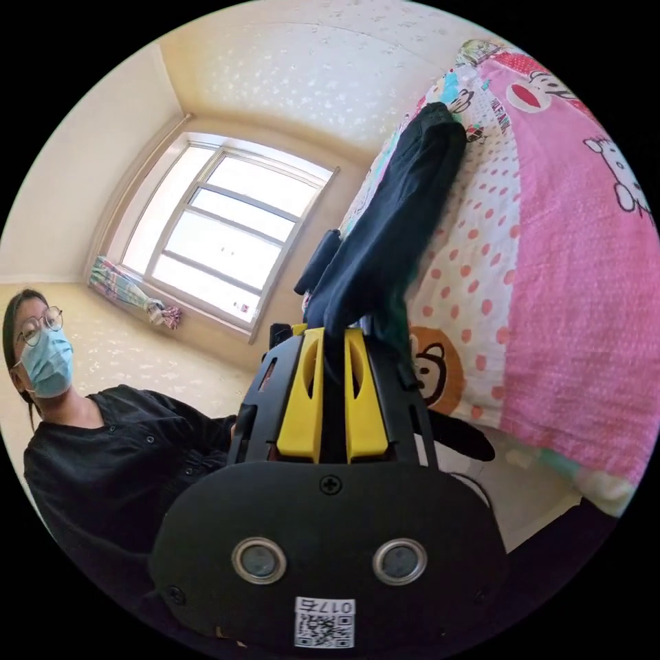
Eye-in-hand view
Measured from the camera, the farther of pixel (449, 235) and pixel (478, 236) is pixel (449, 235).
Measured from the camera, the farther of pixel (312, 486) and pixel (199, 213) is pixel (199, 213).
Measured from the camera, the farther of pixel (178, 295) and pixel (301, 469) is pixel (178, 295).
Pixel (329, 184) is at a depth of 150.8 centimetres.
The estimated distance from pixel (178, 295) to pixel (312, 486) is 219.0 centimetres.
